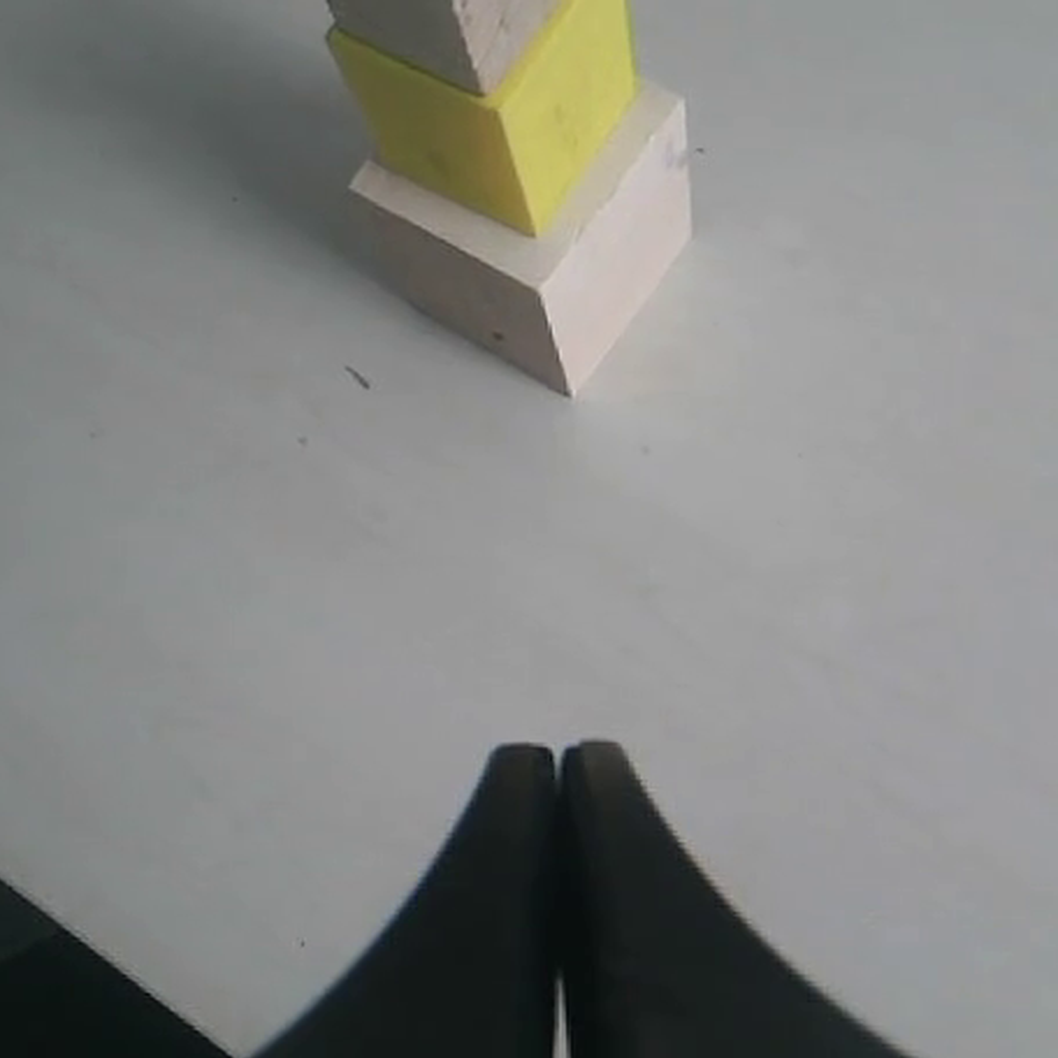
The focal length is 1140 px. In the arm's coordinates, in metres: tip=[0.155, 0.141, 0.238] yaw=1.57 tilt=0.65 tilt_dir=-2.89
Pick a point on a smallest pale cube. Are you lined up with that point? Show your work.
Smallest pale cube: at (551, 300)
Spot straight below the gripper: (679, 831)
Gap right in the picture ≈ -0.035 m
Gap up in the picture ≈ 0.160 m
Picture right, in the arm's axes = (cos(yaw), sin(yaw)) = (cos(1.57), sin(1.57)) = (0.001, 1.000)
Picture up, in the arm's axes = (-sin(yaw), cos(yaw)) = (-1.000, 0.001)
Move = gap right · picture right + gap up · picture up = -0.035 · (0.001, 1.000) + 0.160 · (-1.000, 0.001) = (-0.160, -0.035) m
New position = tip + move = (0.155, 0.141) + (-0.160, -0.035) = (-0.005, 0.106) m
Length of the move = √((-0.160)² + (-0.035)²) = 0.164 m
Lined up (within 0.02 m)? 0.164 ≥ 0.02, so no
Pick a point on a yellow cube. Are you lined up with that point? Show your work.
Yellow cube: at (504, 151)
Spot straight below the gripper: (679, 831)
Gap right in the picture ≈ -0.040 m
Gap up in the picture ≈ 0.180 m
Picture right, in the arm's axes = (cos(yaw), sin(yaw)) = (cos(1.57), sin(1.57)) = (0.001, 1.000)
Picture up, in the arm's axes = (-sin(yaw), cos(yaw)) = (-1.000, 0.001)
Move = gap right · picture right + gap up · picture up = -0.040 · (0.001, 1.000) + 0.180 · (-1.000, 0.001) = (-0.180, -0.040) m
New position = tip + move = (0.155, 0.141) + (-0.180, -0.040) = (-0.025, 0.101) m
Length of the move = √((-0.180)² + (-0.040)²) = 0.184 m
Lined up (within 0.02 m)? 0.184 ≥ 0.02, so no
